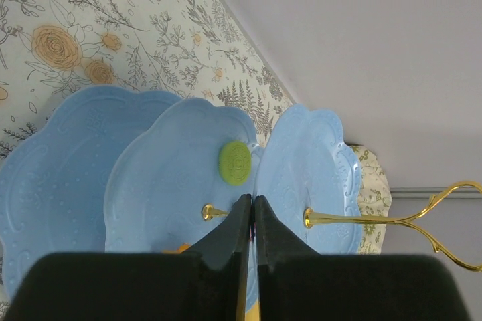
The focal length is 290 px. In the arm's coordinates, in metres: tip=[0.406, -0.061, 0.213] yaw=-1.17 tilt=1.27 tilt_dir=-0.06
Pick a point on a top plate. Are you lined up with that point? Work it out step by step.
Top plate: pixel (52, 176)
Spot straight below the gripper: (141, 201)
Offset right in the picture ≈ -0.024 m
Offset up in the picture ≈ 0.021 m
Picture right, in the arm's axes = (cos(yaw), sin(yaw)) = (cos(-1.17), sin(-1.17)) = (0.390, -0.921)
Picture up, in the arm's axes = (-sin(yaw), cos(yaw)) = (0.921, 0.390)
Move = offset right × picture right + offset up × picture up = -0.024 × (0.390, -0.921) + 0.021 × (0.921, 0.390) = (0.010, 0.030) m
New position = tip + move = (0.406, -0.061) + (0.010, 0.030) = (0.416, -0.031) m
Distance to move = √(0.010² + 0.030²) = 0.032 m
Lined up (within 0.02 m)? 0.032 ≥ 0.02, so no
